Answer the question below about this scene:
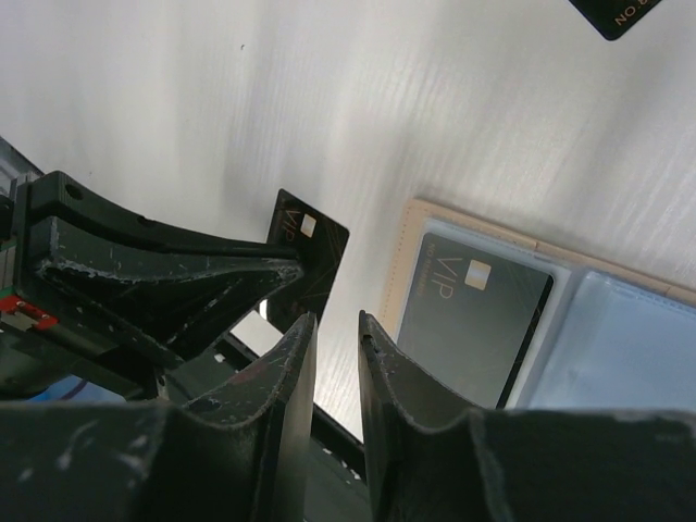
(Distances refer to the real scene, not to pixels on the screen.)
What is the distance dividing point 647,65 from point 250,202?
0.652 feet

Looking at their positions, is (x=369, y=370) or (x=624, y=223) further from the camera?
(x=624, y=223)

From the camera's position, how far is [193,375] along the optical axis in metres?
0.336

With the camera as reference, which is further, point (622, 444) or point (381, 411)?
point (381, 411)

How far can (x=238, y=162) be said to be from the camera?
0.837ft

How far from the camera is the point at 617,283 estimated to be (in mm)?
145

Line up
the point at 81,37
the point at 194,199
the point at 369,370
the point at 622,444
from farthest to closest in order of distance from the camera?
1. the point at 81,37
2. the point at 194,199
3. the point at 369,370
4. the point at 622,444

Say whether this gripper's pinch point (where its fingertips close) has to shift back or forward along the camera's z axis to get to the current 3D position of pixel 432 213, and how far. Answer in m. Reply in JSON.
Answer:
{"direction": "forward", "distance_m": 0.033}

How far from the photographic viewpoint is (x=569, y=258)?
15.5cm

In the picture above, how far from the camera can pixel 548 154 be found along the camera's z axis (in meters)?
0.154

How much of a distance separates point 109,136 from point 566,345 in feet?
1.173

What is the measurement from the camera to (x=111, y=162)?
35.0 centimetres

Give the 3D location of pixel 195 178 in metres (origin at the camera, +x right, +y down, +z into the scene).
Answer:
(-0.102, -0.057, 0.285)

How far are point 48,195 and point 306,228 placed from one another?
117 millimetres

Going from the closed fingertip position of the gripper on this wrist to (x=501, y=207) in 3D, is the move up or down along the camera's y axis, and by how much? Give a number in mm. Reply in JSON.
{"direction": "up", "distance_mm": 43}

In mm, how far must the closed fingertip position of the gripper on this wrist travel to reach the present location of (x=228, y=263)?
80

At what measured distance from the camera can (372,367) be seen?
98 millimetres

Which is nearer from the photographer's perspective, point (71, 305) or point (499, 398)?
point (71, 305)

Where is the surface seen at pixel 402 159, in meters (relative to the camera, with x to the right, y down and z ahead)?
(0.025, -0.047, 0.190)

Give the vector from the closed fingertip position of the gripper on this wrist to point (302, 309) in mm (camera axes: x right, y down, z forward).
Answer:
(-23, 6, 100)

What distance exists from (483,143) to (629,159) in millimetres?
50

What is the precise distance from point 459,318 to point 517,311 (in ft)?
0.080

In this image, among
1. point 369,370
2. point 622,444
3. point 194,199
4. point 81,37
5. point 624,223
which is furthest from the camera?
point 81,37

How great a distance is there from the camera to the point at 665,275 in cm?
14.1

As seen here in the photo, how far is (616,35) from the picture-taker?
135 mm

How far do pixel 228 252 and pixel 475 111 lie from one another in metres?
0.129

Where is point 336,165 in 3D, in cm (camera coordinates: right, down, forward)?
(-0.6, -4.9, 21.2)
